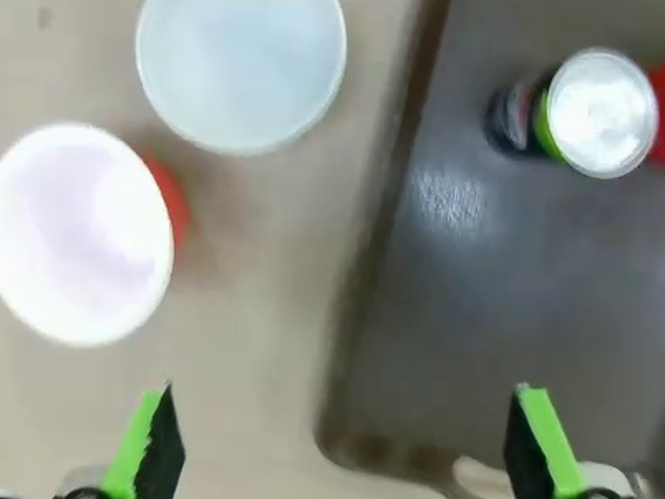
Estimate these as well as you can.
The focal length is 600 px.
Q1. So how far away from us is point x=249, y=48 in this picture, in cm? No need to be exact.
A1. Point x=249, y=48 sits about 35 cm away.

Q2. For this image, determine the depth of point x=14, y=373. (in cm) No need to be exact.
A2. Its depth is about 39 cm.

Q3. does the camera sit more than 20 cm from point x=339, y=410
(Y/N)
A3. Y

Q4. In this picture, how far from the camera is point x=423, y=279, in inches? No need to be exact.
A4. Roughly 15 in.

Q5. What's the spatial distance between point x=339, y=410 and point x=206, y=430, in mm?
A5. Best guess: 94 mm.

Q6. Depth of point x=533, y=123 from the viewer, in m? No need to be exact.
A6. The depth is 0.27 m.

